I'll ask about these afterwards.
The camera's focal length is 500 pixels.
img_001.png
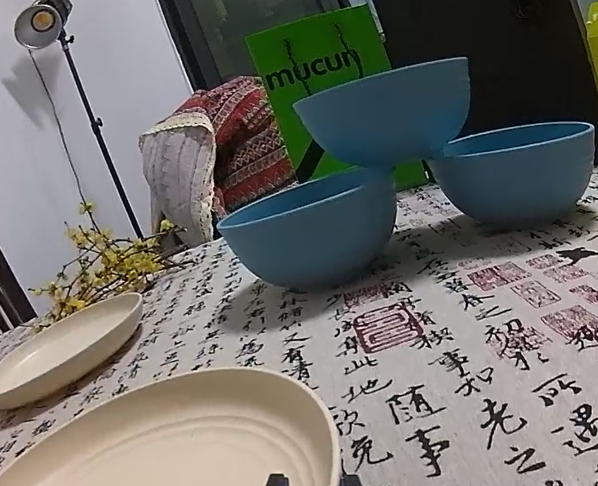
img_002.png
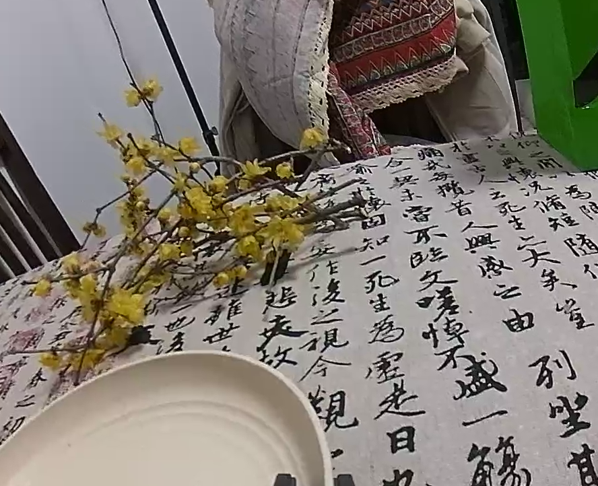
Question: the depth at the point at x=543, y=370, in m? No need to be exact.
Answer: 0.2 m

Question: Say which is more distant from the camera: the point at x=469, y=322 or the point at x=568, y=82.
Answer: The point at x=568, y=82

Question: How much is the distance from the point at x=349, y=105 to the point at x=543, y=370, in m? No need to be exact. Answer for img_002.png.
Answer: 0.6 m

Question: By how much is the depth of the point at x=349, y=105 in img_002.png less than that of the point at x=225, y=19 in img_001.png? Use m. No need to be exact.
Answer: 1.4 m

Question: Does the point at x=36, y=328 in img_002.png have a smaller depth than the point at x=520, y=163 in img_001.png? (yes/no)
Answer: No

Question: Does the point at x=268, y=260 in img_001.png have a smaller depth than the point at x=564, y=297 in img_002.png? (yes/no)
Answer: No

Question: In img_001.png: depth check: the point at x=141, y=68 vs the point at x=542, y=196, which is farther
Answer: The point at x=141, y=68

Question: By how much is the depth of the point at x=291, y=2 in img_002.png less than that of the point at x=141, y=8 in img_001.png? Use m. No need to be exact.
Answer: 1.2 m

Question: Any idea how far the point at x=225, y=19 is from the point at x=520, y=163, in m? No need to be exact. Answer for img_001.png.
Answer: 2.1 m

